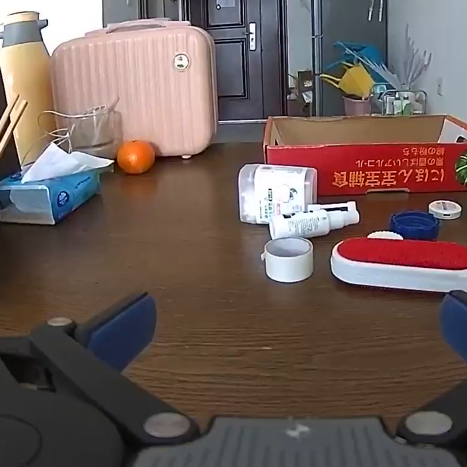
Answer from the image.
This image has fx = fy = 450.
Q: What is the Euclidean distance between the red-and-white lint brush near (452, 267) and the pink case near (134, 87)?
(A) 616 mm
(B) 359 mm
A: A
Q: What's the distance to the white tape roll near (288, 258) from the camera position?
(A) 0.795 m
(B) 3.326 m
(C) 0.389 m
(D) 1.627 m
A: C
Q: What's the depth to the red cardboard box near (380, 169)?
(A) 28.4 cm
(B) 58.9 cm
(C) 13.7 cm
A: B
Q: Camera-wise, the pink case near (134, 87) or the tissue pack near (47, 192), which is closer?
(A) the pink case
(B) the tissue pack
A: B
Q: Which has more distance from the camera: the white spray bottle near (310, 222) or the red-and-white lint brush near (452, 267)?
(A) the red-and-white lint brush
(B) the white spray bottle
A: B
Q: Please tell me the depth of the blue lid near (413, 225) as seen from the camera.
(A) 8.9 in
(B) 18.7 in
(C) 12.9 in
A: B
